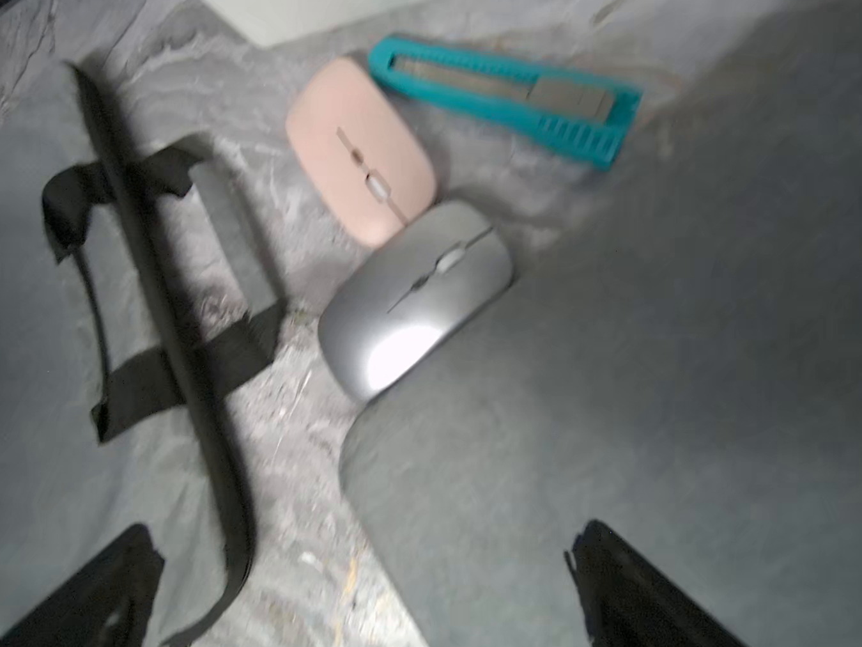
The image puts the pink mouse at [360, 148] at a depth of 21.5 cm.
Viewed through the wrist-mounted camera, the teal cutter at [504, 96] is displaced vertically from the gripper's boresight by 8.2 cm up.
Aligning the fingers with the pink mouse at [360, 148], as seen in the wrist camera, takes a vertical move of 6.0 cm up.
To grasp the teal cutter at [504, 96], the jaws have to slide right.
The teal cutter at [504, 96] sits 20.0 cm from the camera.
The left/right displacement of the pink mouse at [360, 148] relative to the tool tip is 1.0 cm to the left.
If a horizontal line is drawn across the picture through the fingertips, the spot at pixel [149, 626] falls below it.
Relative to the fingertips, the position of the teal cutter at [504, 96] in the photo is higher.
